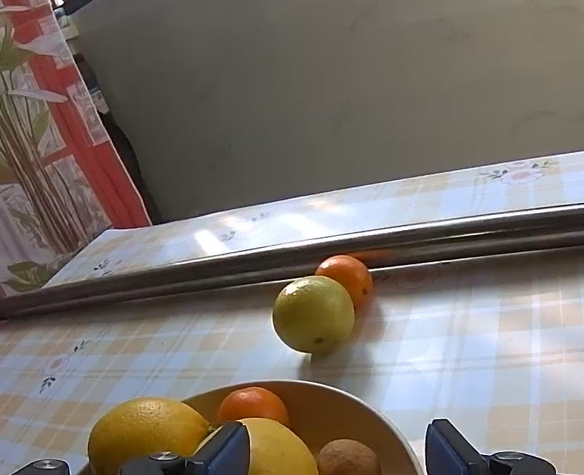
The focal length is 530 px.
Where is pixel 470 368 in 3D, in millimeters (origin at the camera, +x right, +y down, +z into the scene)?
(92, 67, 260)

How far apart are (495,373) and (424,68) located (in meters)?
1.275

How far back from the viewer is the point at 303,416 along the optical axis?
25.1 centimetres

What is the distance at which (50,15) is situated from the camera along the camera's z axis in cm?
101.8

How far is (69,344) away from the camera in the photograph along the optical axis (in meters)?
0.468

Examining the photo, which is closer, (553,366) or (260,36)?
(553,366)

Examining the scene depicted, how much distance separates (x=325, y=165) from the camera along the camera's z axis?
1632 mm

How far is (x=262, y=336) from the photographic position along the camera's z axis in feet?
1.195

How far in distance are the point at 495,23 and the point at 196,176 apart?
1082 millimetres

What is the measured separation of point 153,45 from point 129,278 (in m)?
1.370

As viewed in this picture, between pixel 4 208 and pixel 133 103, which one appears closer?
pixel 4 208

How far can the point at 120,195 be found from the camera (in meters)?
1.152

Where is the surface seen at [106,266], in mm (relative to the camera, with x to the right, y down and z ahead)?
(-227, 31, 628)

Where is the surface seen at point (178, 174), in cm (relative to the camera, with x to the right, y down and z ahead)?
(-39.7, -22.5, 184.3)

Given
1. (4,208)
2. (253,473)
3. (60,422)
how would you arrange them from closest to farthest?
(253,473), (60,422), (4,208)

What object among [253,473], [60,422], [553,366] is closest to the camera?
[253,473]

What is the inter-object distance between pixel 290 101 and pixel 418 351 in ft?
4.491

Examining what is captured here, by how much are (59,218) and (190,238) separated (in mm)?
575

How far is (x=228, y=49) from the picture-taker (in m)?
1.561

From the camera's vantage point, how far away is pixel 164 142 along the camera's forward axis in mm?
1801

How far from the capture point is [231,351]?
361 mm

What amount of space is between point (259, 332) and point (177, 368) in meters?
0.065

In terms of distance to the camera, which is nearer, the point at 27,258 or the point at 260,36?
the point at 27,258
